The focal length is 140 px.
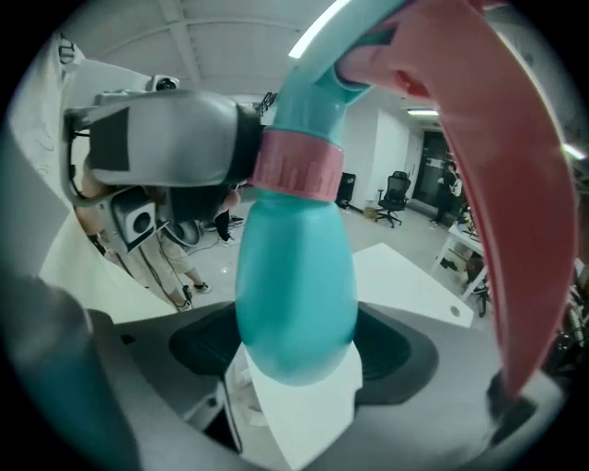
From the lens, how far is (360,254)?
2.232 ft

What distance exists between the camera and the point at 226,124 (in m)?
0.074

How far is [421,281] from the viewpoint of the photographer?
1.617ft

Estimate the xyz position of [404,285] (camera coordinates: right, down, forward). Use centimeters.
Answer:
(45.9, 21.2, 48.8)

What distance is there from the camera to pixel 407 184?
2503 mm

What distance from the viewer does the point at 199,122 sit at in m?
0.072

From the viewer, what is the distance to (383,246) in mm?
724

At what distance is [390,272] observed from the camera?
559 millimetres

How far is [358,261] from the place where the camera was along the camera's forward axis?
637 mm

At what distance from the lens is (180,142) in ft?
0.233
